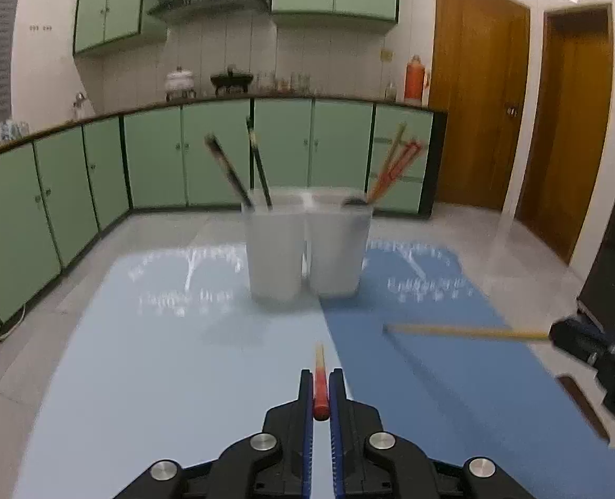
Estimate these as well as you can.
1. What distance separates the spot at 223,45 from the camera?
207.3 centimeters.
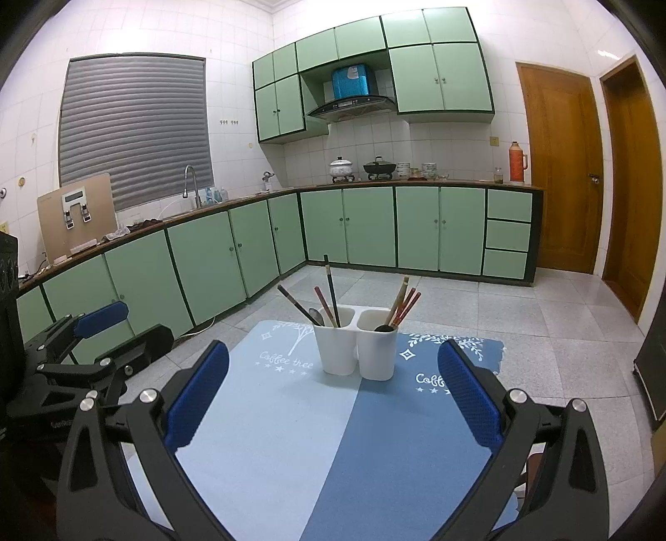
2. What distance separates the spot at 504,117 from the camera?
160.1 centimeters.
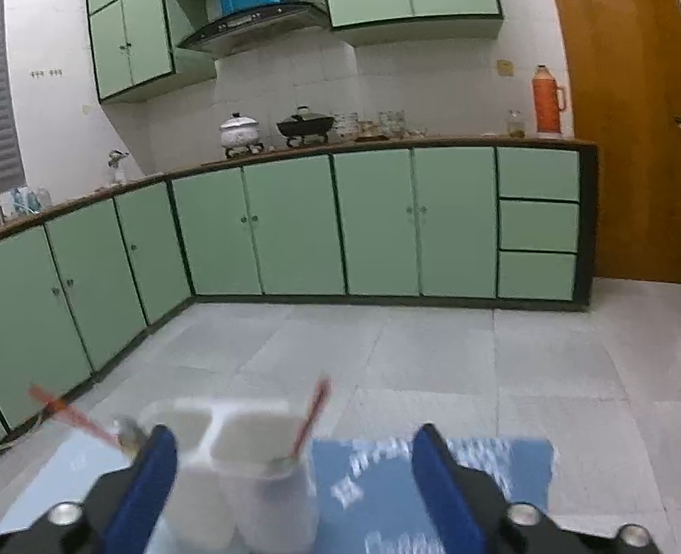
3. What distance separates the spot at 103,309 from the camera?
164.5 centimeters.
